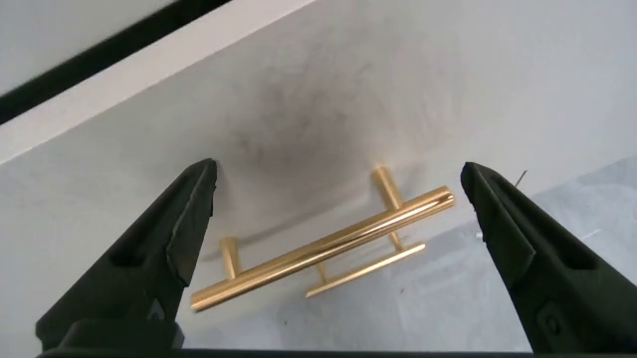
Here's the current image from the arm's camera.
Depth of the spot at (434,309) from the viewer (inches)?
Approximately 21.5 in.
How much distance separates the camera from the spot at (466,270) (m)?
Roughly 0.553 m from the viewpoint.
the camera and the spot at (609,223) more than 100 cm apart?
no
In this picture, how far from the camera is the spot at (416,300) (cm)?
Approximately 55.8 cm.
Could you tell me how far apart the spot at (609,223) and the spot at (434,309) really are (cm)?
Estimated: 31.4 cm.
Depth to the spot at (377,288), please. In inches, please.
The depth is 22.9 in.
